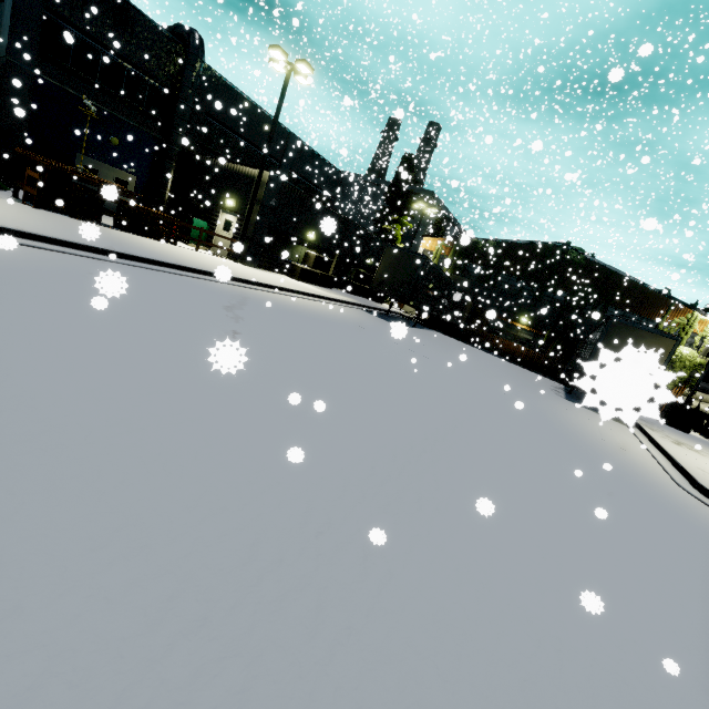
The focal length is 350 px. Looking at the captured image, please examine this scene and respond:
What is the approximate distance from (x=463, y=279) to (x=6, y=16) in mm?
32101

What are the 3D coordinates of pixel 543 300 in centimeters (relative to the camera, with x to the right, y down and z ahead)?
(1636, -465, 3070)

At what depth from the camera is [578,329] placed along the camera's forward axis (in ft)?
91.9

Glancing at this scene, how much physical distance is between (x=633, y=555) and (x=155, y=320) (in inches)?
323

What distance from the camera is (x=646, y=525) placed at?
225 inches

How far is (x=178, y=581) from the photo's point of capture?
7.17 feet

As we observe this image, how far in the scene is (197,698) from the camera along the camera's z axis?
1.70 metres

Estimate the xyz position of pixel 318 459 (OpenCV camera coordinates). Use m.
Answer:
(-0.41, 1.20, 4.05)

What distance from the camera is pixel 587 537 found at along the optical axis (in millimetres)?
4617

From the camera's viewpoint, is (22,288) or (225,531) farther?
(22,288)

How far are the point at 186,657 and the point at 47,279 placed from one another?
736 centimetres

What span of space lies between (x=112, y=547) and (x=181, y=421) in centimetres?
168

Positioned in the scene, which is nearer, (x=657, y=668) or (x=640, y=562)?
(x=657, y=668)

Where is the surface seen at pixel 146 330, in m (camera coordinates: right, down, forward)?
(-3.47, -0.40, 5.92)

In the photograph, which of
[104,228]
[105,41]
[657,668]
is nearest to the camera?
[657,668]

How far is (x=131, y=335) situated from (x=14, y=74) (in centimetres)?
1906

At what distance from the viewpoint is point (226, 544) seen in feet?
8.39

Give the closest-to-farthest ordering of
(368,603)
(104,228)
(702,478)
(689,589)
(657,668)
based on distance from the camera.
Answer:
(368,603) → (657,668) → (689,589) → (702,478) → (104,228)

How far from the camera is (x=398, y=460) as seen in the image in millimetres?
4738

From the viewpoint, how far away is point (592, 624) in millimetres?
3113

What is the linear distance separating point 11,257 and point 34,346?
4588 millimetres

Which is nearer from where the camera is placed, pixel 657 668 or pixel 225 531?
pixel 225 531

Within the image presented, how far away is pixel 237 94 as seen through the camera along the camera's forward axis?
23484 mm
